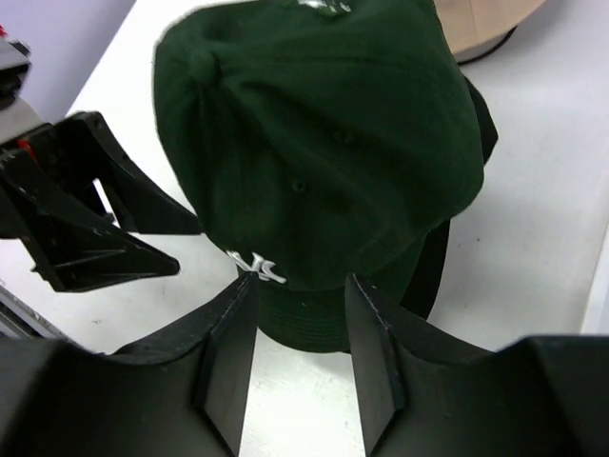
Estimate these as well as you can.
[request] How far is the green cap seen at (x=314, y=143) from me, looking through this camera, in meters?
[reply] 0.162
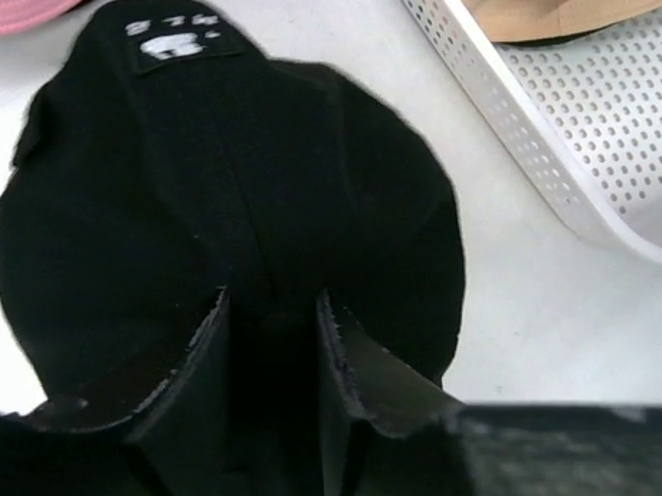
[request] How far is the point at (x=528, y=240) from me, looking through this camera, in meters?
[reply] 0.434
